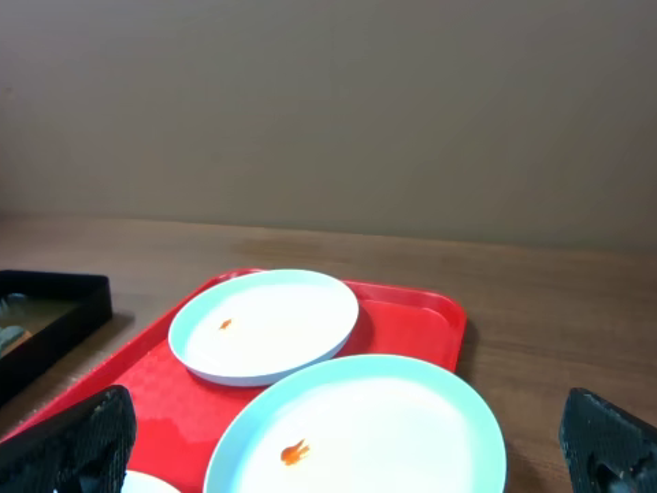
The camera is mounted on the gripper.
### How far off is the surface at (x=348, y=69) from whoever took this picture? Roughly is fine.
23 inches.

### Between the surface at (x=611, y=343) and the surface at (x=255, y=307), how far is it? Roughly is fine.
14 inches.

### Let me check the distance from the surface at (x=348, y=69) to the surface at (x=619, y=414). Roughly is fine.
22 inches.

